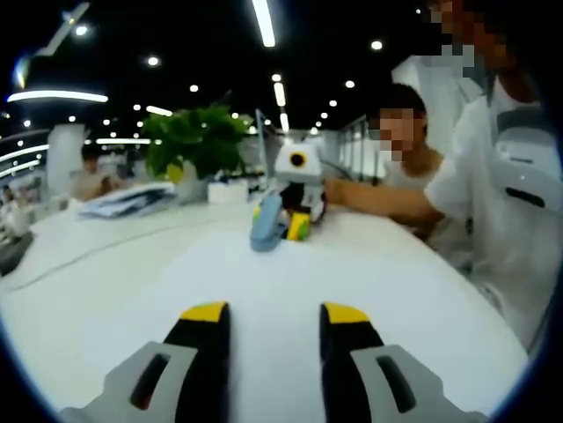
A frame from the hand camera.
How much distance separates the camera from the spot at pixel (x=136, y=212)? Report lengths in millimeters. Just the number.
333
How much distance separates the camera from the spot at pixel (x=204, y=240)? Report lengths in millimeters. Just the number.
236
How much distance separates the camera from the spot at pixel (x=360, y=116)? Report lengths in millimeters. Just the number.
4791
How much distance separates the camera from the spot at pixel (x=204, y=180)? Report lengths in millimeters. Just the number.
478
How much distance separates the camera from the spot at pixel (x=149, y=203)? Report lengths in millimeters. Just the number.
382
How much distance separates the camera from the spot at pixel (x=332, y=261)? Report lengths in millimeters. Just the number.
191
